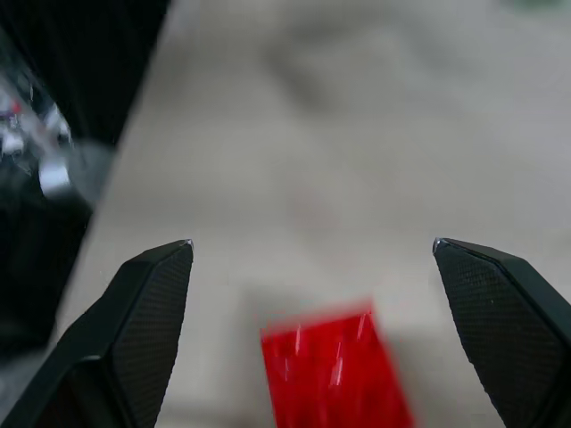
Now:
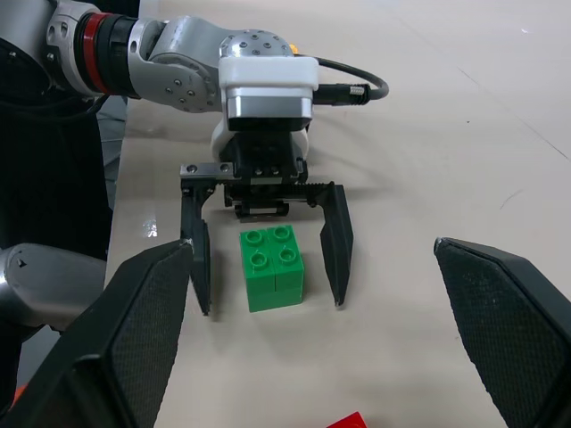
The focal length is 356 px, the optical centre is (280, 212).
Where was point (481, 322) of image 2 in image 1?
on the gripper
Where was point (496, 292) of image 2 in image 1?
on the gripper
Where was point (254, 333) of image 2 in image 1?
[266, 224]
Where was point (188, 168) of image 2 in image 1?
moved
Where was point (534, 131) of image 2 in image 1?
out of view
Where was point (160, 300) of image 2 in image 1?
on the gripper
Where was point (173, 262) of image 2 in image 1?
on the gripper
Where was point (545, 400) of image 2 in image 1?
on the gripper
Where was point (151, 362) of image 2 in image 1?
on the gripper
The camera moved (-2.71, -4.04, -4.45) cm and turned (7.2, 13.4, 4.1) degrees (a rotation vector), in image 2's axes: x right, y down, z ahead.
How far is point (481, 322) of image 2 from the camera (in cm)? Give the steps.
In image 1: it moves with the camera, so can't triangulate
Estimated depth ≈ 8.0 cm
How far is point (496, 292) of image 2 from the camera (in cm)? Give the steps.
In image 1: it moves with the camera, so can't triangulate
Estimated depth ≈ 7.5 cm
